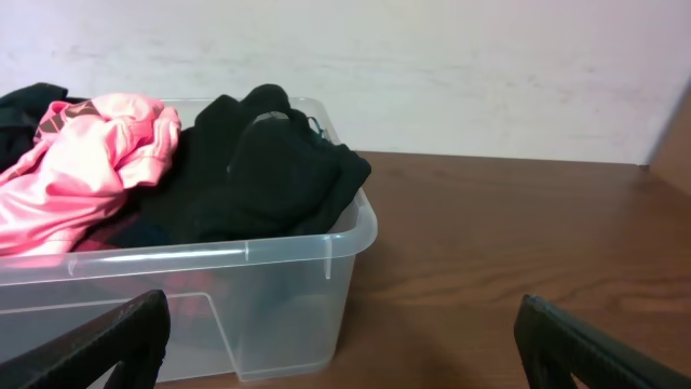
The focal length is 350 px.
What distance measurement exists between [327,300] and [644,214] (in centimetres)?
50.9

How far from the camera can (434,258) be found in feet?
1.259

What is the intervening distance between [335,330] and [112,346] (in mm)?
189

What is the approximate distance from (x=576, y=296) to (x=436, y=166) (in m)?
0.292

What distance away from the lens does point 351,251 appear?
187mm

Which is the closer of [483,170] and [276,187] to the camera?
[276,187]

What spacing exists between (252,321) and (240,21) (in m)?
0.459

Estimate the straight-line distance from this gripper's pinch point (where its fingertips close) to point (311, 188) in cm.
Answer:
11.6

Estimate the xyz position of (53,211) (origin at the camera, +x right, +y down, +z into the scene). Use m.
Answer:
(-0.180, 0.011, 0.216)

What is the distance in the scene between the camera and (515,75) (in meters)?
0.564

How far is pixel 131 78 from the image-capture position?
55.8cm

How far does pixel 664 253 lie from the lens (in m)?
0.412

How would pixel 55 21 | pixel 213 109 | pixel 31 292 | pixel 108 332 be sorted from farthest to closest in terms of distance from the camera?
pixel 55 21 → pixel 213 109 → pixel 31 292 → pixel 108 332

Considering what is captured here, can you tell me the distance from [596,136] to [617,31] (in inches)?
6.73

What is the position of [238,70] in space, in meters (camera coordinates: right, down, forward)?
(-0.165, -0.194, 0.554)

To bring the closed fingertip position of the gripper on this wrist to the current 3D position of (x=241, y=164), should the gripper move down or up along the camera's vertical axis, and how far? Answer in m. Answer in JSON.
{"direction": "up", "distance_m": 0.052}

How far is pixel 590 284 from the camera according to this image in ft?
1.181

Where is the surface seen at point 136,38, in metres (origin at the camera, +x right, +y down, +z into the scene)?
(-0.313, -0.235, 0.528)

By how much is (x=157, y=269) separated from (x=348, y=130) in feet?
1.548

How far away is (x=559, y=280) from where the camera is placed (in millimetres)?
362

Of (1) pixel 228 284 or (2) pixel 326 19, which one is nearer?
(1) pixel 228 284

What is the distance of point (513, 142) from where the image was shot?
62.0cm

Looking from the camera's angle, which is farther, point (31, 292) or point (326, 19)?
point (326, 19)

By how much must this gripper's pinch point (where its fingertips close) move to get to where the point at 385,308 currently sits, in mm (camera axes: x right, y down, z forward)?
(40, 71, 225)

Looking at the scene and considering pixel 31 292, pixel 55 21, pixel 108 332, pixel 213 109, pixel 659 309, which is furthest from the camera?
pixel 55 21

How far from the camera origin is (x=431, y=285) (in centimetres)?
34.7

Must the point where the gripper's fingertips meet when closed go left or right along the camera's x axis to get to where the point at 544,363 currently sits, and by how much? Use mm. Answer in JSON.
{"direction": "right", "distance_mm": 49}
